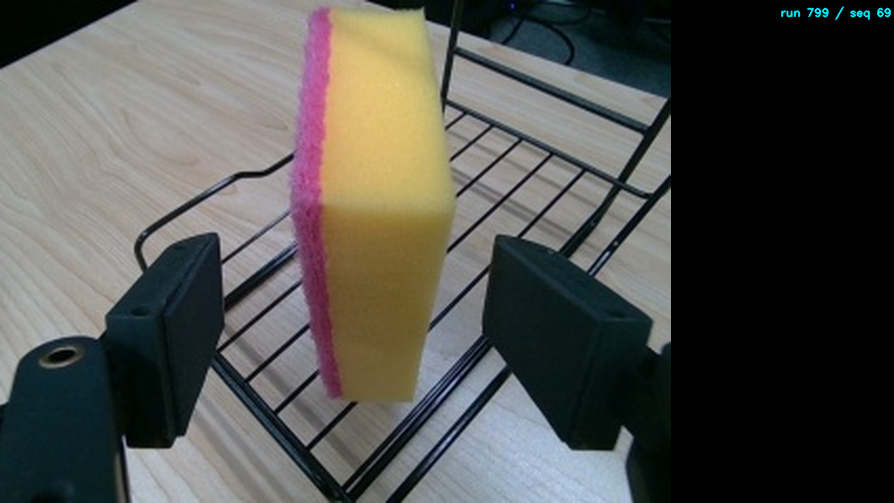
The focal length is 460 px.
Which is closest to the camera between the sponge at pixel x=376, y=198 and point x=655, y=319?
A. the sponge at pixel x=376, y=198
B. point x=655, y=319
A
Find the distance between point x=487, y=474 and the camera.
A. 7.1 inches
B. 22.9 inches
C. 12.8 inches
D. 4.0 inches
A
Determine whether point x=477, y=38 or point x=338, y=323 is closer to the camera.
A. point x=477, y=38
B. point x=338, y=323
B
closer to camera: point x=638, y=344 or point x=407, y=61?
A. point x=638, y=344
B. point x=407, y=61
A
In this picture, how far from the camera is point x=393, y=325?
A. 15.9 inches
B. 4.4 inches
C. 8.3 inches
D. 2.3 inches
B
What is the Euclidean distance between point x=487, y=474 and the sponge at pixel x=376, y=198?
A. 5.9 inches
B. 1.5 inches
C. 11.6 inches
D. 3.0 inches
A
